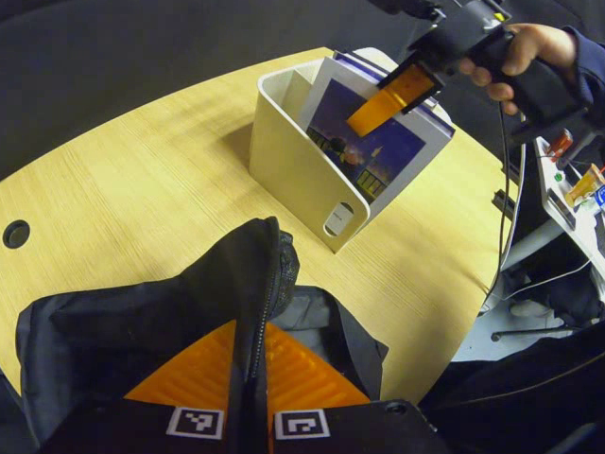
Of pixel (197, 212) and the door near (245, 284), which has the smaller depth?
I can't spot any door.
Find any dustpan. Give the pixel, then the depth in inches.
I can't find the dustpan in this picture.
